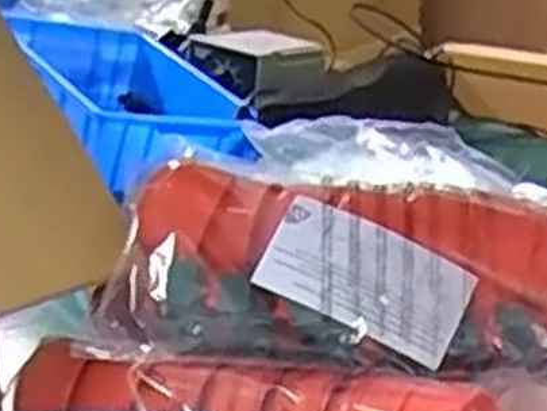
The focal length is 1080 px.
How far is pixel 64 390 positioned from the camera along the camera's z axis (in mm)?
510

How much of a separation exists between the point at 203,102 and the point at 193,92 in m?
0.016

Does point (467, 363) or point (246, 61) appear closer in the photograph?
point (467, 363)

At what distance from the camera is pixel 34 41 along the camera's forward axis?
1.213 m

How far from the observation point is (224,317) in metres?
0.504

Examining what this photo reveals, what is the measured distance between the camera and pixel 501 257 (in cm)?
52.0

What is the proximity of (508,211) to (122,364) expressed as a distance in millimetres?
201

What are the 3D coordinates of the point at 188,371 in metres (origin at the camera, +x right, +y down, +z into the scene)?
(-0.039, 0.075, 0.496)

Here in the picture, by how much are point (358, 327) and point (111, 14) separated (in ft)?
3.571

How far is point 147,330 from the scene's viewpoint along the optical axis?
0.502 m

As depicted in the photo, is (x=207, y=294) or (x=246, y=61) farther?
(x=246, y=61)

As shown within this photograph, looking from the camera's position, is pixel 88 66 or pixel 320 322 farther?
pixel 88 66

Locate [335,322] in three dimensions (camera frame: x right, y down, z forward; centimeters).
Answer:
(2.9, 5.4, 50.1)

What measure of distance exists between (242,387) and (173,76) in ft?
2.890

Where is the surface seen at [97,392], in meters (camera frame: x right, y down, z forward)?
(-0.080, 0.086, 0.502)

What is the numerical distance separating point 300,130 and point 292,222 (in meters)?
0.474

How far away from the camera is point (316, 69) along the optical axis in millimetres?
1322

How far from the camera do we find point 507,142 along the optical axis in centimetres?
128.5

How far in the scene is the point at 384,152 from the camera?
40.41 inches

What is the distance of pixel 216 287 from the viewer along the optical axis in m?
0.515

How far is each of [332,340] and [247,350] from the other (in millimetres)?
40
